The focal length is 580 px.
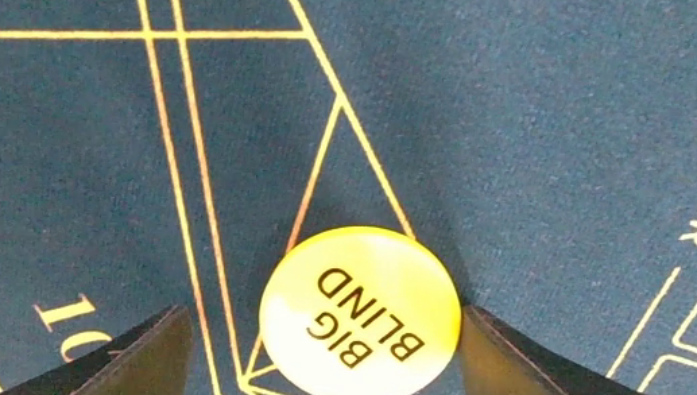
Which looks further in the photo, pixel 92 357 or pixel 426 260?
pixel 426 260

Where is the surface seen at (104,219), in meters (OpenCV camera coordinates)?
(-0.060, 0.005, 0.142)

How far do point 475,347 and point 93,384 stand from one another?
8.2 centimetres

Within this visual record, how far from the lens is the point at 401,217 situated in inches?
5.49

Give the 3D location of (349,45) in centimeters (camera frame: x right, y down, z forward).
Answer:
(0.0, -3.2, 12.6)

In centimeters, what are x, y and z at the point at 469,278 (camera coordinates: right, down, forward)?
(3.0, 2.0, 14.4)

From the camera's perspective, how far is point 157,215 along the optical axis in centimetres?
14.1

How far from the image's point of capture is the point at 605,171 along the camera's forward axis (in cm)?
13.4

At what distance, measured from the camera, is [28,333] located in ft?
0.507

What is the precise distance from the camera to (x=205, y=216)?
141mm

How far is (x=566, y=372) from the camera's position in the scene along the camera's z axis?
96 millimetres

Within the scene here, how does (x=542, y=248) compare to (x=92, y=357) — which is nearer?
(x=92, y=357)

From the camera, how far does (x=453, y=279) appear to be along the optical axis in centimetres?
14.5

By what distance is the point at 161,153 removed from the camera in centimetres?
13.6

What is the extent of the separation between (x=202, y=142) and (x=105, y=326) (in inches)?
2.38

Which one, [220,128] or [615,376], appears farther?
[615,376]

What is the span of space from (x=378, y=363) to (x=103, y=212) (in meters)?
0.079

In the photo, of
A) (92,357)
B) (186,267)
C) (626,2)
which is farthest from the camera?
(186,267)

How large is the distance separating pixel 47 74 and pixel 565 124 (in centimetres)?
11.6

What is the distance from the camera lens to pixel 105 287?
14.9 cm

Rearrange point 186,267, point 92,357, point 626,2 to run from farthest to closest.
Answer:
1. point 186,267
2. point 626,2
3. point 92,357

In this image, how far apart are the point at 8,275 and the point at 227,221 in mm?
62
